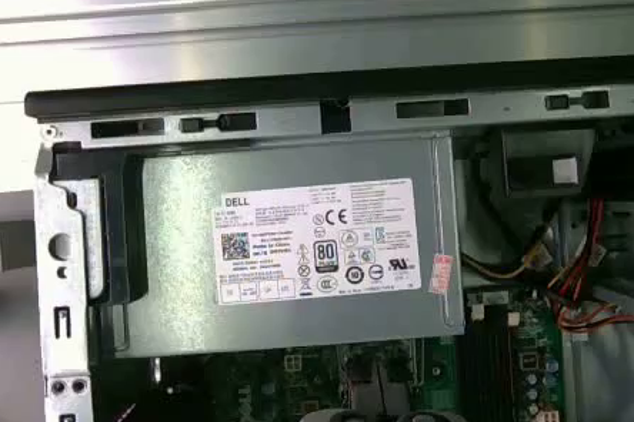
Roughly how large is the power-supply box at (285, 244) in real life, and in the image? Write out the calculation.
Actual size ≈ 11.9 cm
Edges: (144, 254), (456, 232)
Apparent size = √((456 − 144)² + (254 − 232)²) = 313 px
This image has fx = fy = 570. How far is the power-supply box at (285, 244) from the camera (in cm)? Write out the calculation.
Distance = focal length × actual size ÷ apparent size = 570 × 11.9 ÷ 313 = 21.7 cm
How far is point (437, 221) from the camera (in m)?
0.216
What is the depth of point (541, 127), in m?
0.216
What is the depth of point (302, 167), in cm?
21.5
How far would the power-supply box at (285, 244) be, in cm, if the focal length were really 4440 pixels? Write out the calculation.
Distance = focal length × actual size ÷ apparent size = 4440 × 11.9 ÷ 313 = 168.8 cm
